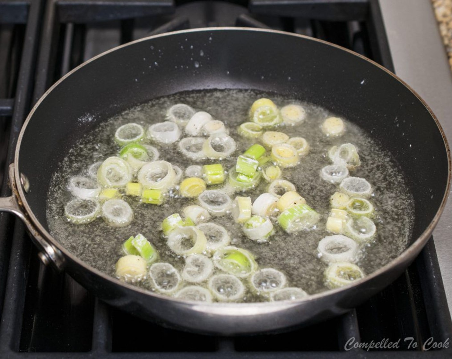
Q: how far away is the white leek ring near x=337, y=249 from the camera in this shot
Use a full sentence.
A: The depth of the white leek ring near x=337, y=249 is 44 cm.
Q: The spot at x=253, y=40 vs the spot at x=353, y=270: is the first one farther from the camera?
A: Yes.
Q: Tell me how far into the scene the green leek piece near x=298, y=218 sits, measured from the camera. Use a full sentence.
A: Measured from the camera, the green leek piece near x=298, y=218 is 45 cm away.
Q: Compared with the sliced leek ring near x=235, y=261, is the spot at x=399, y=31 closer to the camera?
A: No.
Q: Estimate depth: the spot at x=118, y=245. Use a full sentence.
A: The estimated depth of the spot at x=118, y=245 from the camera is 44 cm.
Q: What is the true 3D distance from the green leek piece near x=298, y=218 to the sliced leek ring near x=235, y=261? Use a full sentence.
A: Measured point to point, the green leek piece near x=298, y=218 and the sliced leek ring near x=235, y=261 are 5 cm apart.
